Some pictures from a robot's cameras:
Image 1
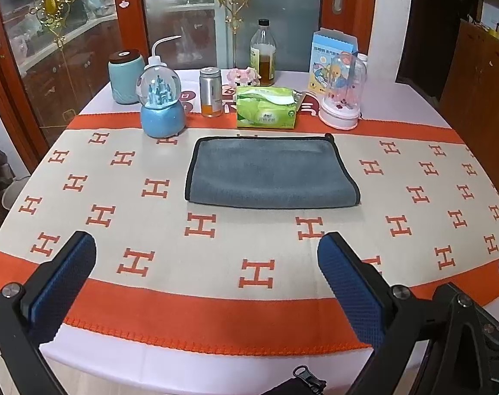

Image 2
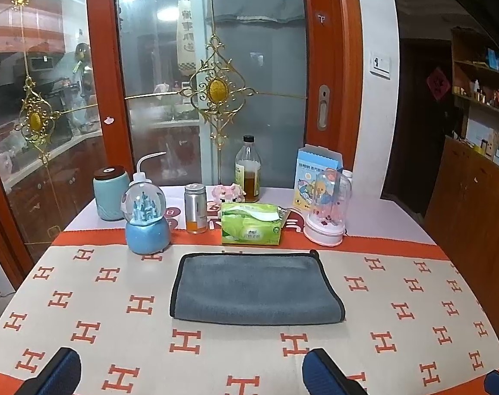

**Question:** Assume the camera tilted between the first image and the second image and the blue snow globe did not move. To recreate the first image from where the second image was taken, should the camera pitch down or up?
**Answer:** down

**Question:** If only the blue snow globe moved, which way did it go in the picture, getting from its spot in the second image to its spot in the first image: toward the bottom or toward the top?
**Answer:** toward the top

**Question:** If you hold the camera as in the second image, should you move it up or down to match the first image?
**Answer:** down

